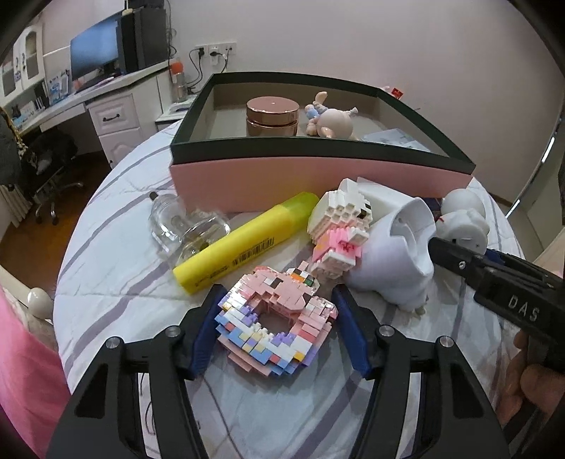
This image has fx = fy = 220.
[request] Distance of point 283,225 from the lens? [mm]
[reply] That's 128 mm.
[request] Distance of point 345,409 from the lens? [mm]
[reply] That's 78 mm.
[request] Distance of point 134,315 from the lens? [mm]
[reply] That's 99 mm.
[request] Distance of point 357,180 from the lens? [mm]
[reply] That's 140 mm.
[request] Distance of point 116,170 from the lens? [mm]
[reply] That's 186 mm.
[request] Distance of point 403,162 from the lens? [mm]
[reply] That's 140 mm.
